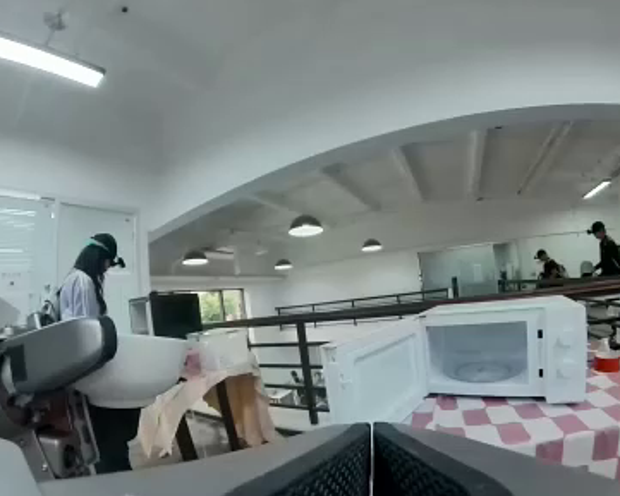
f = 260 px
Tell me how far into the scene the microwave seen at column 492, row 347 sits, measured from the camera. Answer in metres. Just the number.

0.69

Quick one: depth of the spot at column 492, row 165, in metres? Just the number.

4.46

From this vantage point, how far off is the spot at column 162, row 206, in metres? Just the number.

3.06

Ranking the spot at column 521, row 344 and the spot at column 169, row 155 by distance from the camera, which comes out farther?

spot at column 169, row 155

